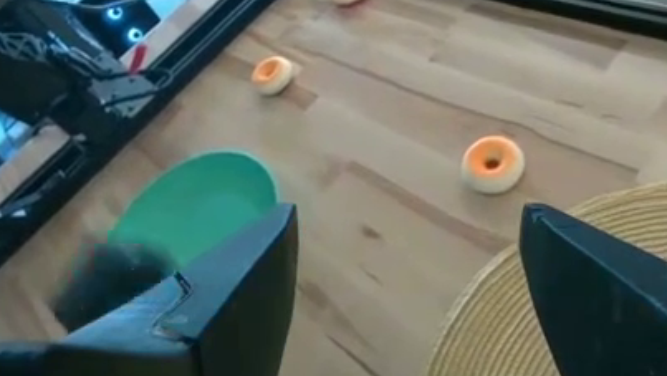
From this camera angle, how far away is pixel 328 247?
18.22 inches

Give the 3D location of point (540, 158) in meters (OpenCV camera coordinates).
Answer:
(0.165, -0.024, 0.420)

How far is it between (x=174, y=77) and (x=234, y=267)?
2.147 ft

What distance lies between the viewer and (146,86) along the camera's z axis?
2.253 ft

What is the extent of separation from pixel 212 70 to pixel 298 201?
27.5 centimetres

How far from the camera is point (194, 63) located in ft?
2.279

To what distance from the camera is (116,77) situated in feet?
2.292

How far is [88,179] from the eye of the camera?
66.6 cm

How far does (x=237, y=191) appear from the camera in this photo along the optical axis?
1.769 ft

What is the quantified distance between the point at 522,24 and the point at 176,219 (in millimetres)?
393

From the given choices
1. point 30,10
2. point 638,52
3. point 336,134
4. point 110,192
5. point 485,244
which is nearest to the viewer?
point 485,244

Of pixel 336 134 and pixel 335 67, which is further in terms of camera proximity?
pixel 335 67

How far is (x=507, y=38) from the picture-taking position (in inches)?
19.86

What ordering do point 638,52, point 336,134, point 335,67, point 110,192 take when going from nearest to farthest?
point 638,52, point 336,134, point 335,67, point 110,192

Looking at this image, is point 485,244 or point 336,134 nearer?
point 485,244

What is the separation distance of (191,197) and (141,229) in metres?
0.056

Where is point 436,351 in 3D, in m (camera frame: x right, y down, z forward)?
(0.070, 0.110, 0.372)

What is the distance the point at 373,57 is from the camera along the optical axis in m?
0.574

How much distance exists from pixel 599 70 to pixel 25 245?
637 mm

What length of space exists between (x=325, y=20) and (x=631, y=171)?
1.321 ft

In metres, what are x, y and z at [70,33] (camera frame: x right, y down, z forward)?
(-0.737, -0.434, 1.528)

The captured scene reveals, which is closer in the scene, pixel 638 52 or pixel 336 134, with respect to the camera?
pixel 638 52

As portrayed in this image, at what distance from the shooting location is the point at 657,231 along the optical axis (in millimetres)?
348
